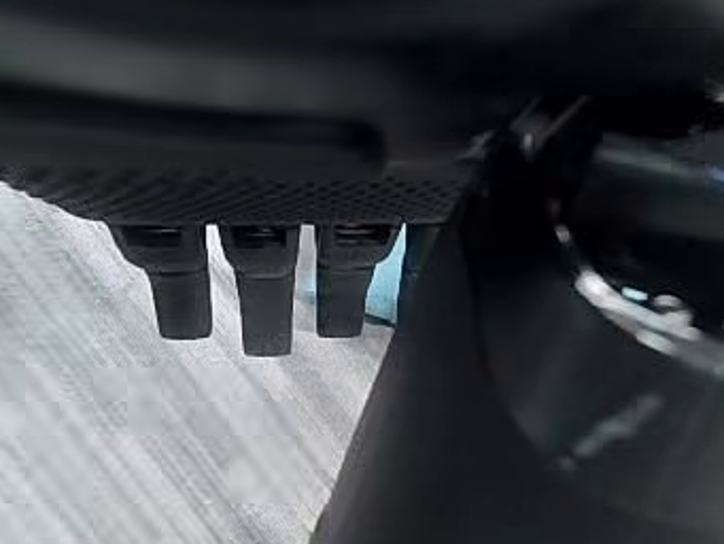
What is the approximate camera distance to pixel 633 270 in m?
0.068

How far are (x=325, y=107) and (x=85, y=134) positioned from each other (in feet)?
0.076

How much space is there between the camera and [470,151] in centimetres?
6.9

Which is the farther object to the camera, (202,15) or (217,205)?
(217,205)

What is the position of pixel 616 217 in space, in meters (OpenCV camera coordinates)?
(0.024, -0.005, 0.064)

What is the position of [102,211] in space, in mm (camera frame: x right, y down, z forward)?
(-36, -8, 89)

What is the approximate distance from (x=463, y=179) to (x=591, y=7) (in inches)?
1.03

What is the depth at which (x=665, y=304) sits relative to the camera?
67 millimetres

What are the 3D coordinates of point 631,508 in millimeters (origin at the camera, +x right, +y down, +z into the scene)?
(25, 22, 61)

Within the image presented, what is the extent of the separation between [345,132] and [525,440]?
0.114 feet

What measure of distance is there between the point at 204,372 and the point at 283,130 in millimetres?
616

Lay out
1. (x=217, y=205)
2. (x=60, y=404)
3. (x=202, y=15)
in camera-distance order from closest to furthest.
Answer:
(x=202, y=15)
(x=217, y=205)
(x=60, y=404)

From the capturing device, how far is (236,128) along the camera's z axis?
6.2cm

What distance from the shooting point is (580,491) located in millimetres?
62

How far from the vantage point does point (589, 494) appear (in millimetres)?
62

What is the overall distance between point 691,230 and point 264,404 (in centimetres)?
63.4

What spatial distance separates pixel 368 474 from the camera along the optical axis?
0.079 m

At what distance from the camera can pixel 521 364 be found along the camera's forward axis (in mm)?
62

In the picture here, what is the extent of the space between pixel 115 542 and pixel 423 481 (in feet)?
1.881

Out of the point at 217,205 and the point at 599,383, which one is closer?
the point at 599,383

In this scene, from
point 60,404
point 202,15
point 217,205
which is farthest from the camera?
point 60,404

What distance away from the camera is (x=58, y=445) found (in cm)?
55.9
